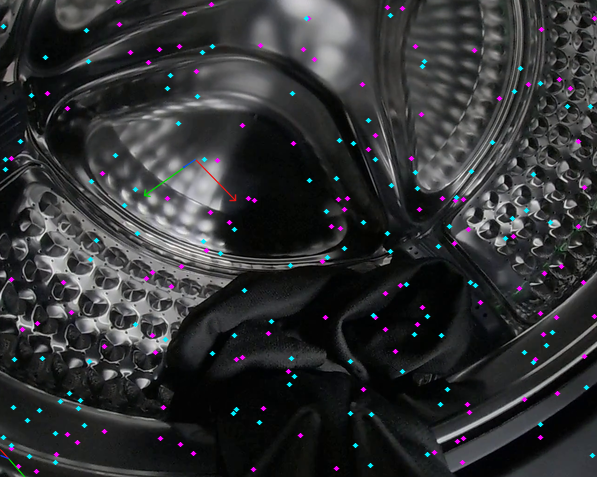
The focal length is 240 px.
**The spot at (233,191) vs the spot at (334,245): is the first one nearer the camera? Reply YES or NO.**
YES

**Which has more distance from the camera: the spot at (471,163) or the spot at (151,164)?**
spot at (471,163)

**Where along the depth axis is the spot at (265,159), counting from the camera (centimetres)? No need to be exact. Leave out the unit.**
22

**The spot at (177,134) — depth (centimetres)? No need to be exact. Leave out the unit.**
19

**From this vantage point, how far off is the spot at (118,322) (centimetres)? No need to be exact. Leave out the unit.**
17

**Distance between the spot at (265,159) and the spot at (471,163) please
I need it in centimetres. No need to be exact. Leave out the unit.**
25

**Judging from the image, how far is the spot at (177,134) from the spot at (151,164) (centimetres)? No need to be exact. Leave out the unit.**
4

